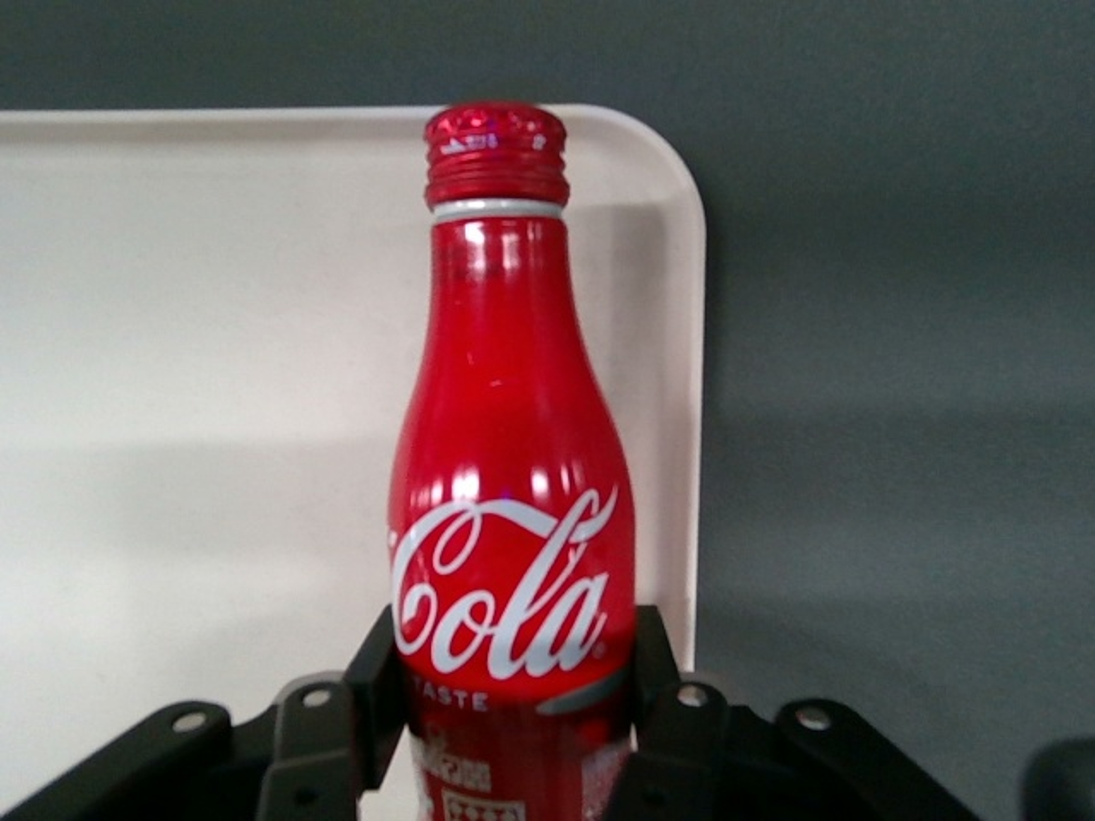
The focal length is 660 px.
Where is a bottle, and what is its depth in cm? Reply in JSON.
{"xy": [510, 512], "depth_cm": 10.7}
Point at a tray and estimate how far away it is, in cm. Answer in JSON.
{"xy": [214, 272], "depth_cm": 19.3}
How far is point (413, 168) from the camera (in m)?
0.19
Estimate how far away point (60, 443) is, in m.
0.20
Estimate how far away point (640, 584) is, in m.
0.19
